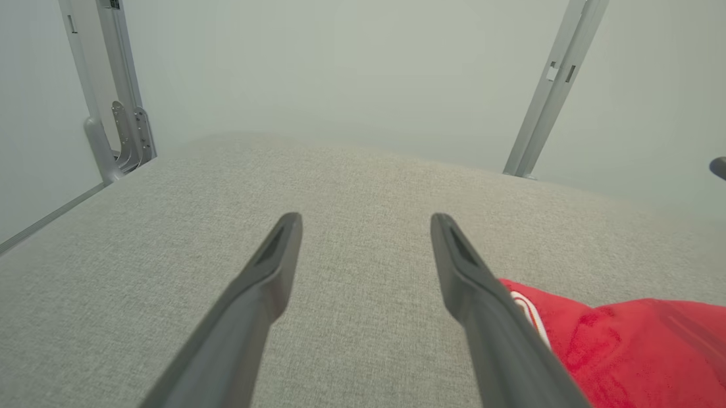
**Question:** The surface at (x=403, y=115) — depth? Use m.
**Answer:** About 0.710 meters

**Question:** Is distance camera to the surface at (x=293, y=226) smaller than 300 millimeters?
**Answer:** Yes

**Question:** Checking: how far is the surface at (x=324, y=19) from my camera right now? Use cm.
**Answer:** About 62.3 centimeters

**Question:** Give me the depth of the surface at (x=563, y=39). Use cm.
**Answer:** About 60.9 centimeters

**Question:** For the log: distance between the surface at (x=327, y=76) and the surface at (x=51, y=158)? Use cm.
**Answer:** About 55.7 centimeters

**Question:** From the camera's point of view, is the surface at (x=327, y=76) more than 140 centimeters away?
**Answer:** No

